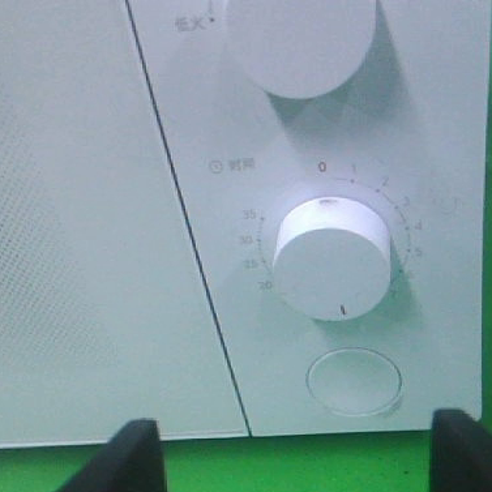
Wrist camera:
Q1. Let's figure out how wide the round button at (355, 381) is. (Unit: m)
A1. 0.035 metres

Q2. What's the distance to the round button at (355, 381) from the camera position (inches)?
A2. 9.7 inches

